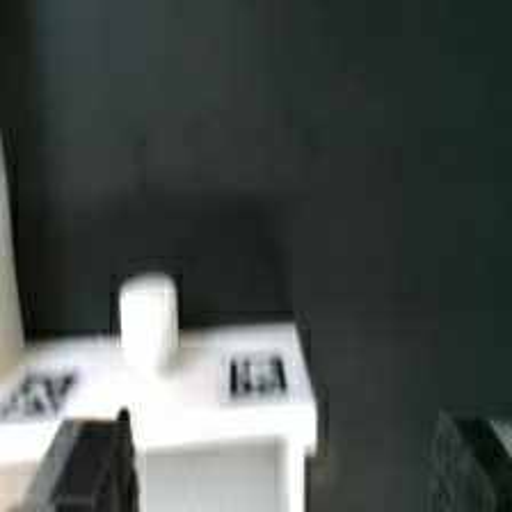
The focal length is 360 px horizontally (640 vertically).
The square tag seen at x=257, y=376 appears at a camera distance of 13 centimetres.
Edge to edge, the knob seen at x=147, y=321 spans 2 centimetres.
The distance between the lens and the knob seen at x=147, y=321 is 12 centimetres.
